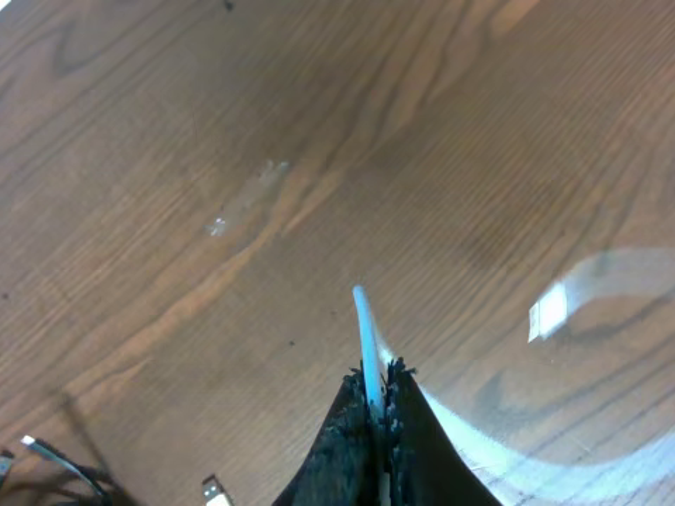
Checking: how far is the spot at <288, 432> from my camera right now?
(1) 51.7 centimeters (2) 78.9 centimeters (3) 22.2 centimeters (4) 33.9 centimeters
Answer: 4
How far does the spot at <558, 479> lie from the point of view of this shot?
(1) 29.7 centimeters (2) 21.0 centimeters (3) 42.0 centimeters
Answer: 1
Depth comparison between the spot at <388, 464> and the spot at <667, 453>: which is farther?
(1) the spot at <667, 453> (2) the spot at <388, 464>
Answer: 1
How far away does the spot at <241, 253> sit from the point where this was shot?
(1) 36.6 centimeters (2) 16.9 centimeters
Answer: 1
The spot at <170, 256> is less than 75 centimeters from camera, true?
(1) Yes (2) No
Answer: 1
